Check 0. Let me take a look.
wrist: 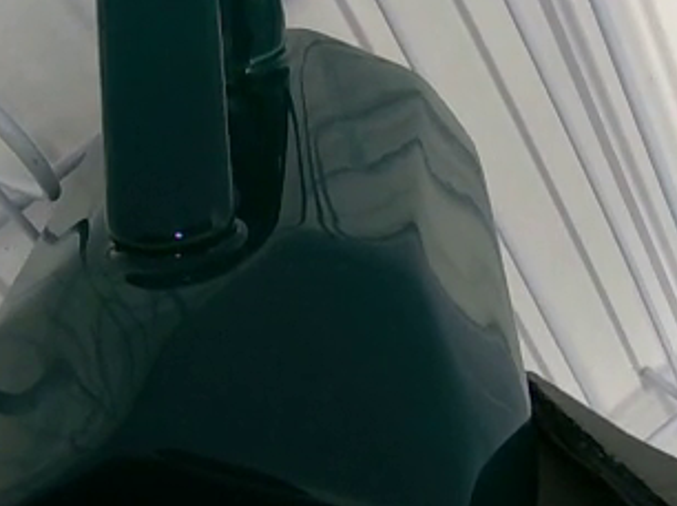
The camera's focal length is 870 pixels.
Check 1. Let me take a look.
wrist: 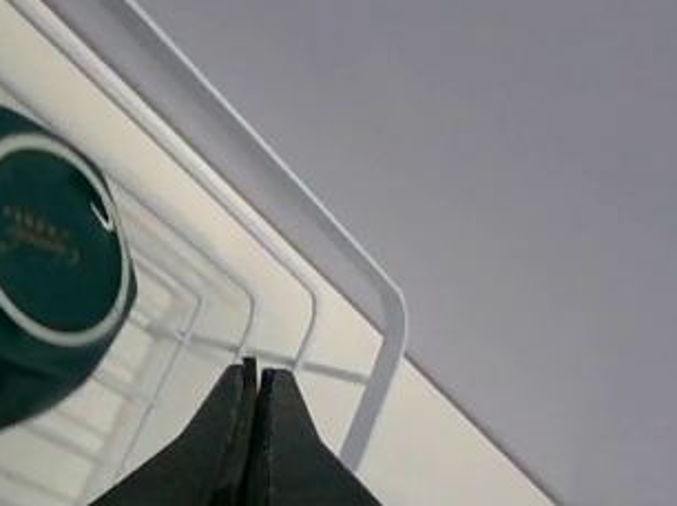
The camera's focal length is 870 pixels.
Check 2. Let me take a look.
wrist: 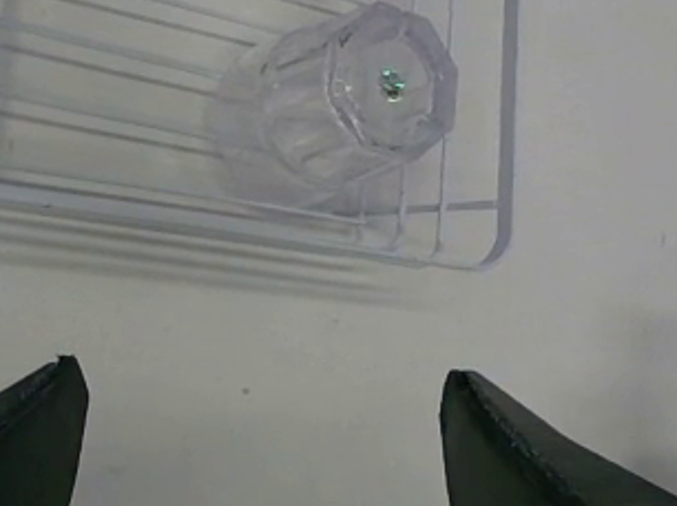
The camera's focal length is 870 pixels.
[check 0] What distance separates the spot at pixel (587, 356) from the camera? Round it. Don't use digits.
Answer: twenty-nine centimetres
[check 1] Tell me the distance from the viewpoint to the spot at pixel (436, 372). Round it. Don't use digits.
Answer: fifty-seven centimetres
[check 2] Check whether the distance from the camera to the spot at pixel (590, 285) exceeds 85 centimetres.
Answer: no
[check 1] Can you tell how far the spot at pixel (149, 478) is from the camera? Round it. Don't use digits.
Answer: nine centimetres
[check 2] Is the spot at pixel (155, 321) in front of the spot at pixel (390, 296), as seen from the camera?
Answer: yes
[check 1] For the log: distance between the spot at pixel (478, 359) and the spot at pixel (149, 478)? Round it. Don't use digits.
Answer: forty-five centimetres
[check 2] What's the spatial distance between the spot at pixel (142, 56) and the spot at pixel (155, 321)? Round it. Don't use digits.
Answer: thirteen centimetres
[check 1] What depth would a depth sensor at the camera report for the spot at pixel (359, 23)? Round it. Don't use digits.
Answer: twenty-nine centimetres
